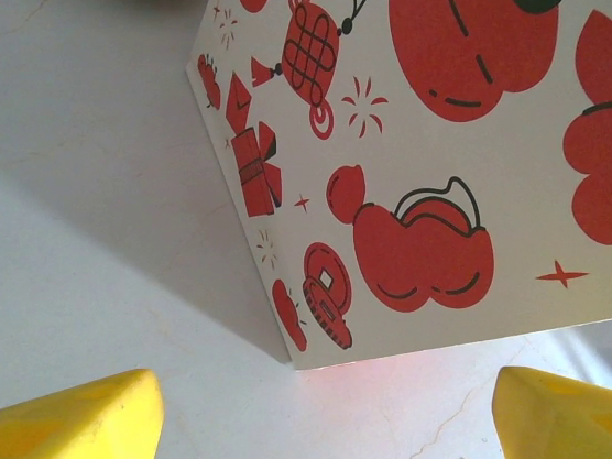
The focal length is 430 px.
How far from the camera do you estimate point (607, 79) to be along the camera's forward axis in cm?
9.2

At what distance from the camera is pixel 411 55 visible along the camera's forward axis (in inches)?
5.25

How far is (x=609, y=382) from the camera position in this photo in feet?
1.212

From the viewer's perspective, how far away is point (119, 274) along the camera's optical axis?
229 mm

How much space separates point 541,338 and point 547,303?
0.278m

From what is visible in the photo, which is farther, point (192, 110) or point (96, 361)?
point (192, 110)

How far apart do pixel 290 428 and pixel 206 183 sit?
0.151 m

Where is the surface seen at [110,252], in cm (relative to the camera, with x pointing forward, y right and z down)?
(23.1, -10.3, 1.2)

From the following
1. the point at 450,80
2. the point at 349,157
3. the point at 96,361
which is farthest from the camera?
the point at 96,361

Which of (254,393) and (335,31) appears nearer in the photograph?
(335,31)

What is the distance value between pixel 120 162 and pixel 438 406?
0.252m

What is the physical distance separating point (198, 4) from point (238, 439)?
0.290 meters

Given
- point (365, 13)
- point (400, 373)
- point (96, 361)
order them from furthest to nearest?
point (400, 373), point (96, 361), point (365, 13)

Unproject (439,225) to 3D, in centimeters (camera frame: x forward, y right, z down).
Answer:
(13.9, 4.3, -0.1)

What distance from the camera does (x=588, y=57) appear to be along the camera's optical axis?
0.094m

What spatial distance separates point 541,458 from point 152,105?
26.7 centimetres

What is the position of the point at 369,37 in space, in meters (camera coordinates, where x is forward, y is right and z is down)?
(0.146, 0.022, -0.065)

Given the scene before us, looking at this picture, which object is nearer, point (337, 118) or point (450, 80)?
point (450, 80)

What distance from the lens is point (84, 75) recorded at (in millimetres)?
259

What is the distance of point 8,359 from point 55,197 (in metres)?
0.082

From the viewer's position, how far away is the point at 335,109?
0.553ft

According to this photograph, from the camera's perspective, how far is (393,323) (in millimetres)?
169

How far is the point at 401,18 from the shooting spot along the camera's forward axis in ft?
0.437
